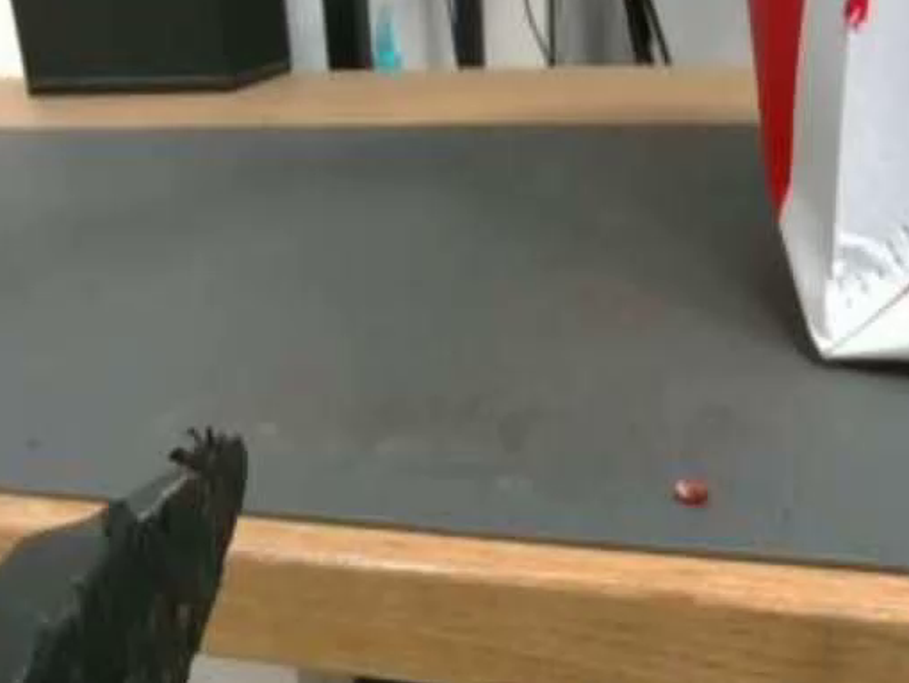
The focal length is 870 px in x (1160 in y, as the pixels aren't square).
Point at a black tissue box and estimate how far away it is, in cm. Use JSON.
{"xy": [116, 13], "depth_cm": 74.4}
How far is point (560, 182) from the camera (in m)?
0.453
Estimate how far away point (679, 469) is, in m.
0.234
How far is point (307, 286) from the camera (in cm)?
34.9
